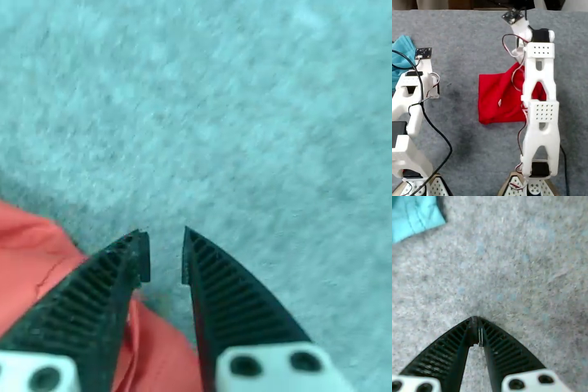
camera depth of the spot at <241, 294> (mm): 100
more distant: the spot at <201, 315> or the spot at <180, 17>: spot at <180, 17>
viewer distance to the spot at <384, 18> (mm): 187
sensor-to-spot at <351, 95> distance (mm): 193
